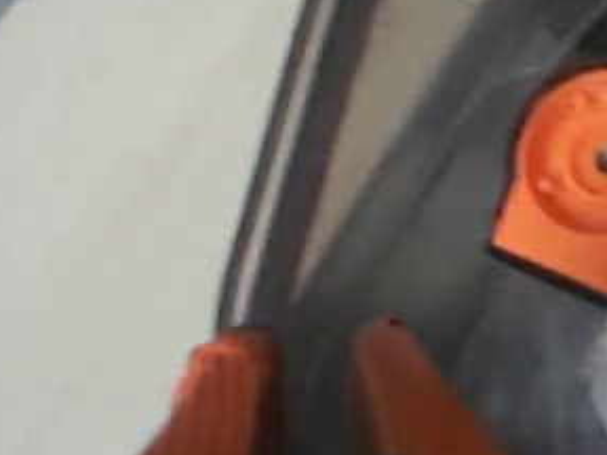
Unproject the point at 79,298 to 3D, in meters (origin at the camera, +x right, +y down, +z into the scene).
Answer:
(-0.081, 0.025, 0.381)

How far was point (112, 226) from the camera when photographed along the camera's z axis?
1.282 feet

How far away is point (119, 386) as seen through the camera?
13.84 inches

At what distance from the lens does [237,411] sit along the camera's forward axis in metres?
0.096

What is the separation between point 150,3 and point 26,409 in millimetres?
182

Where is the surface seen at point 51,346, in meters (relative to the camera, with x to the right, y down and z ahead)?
(-0.090, 0.042, 0.376)

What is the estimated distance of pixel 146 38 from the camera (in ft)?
1.434

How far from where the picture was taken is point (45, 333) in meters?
0.381

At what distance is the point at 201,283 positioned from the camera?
0.355m

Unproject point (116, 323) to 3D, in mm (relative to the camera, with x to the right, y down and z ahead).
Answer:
(-65, 33, 366)

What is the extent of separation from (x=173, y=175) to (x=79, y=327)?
0.064 metres

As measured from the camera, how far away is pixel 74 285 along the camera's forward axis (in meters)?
0.386

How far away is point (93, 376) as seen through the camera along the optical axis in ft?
1.179

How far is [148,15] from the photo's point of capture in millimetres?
444
